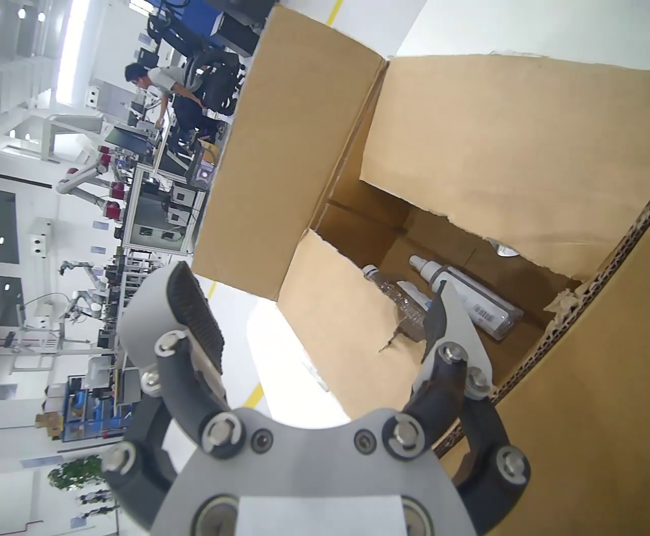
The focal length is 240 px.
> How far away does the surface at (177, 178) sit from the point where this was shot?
9.3 feet
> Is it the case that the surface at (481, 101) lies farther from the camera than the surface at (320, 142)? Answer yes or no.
no
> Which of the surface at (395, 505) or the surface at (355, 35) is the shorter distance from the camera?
the surface at (395, 505)
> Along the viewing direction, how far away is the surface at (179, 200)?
10.0 feet
